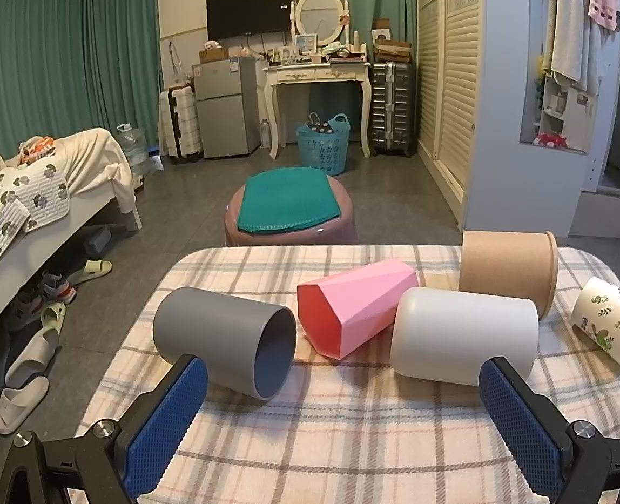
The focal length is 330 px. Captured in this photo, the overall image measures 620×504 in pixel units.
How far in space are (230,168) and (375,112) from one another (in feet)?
3.69

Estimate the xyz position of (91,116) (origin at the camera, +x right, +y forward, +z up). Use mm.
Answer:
(-2372, 2786, 1453)

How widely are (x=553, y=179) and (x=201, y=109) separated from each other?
241.4 cm

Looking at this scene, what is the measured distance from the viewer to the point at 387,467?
0.18 m

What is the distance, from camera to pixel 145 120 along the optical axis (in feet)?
9.37

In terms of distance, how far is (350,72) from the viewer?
80.49 inches

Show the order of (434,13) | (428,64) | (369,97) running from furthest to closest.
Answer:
(369,97) > (428,64) > (434,13)

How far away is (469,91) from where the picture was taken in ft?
3.96

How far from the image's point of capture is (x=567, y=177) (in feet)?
3.72

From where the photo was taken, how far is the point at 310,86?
236.0 centimetres

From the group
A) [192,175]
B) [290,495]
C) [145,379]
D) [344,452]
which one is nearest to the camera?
[290,495]

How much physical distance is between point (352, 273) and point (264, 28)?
2722mm

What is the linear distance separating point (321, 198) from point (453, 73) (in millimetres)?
1340

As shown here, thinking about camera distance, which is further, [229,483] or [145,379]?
[145,379]

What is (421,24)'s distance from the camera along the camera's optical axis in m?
1.93

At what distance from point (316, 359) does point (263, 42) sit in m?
2.79

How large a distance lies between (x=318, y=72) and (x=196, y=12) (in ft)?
4.49

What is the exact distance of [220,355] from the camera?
210 mm

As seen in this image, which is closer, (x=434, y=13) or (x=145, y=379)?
(x=145, y=379)

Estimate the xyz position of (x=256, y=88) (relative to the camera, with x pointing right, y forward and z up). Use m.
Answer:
(-0.462, 2.493, 1.342)

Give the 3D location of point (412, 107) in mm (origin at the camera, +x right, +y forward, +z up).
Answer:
(719, 2157, 1049)

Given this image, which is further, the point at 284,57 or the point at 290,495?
the point at 284,57

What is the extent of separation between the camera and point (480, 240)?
0.27 meters
